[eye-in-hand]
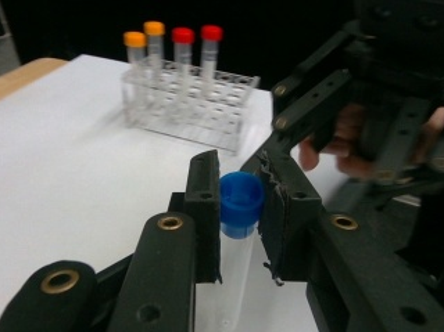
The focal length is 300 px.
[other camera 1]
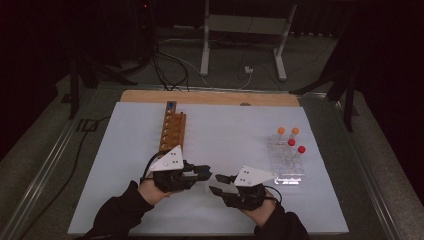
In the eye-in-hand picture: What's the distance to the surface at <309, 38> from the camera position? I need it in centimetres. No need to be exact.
83

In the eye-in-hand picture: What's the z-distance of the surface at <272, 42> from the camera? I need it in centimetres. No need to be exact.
88

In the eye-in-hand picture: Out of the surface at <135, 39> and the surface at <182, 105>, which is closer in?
surface at <135, 39>

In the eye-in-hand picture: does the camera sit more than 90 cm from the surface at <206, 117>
No.

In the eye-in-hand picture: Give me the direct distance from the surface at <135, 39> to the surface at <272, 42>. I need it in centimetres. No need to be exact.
64

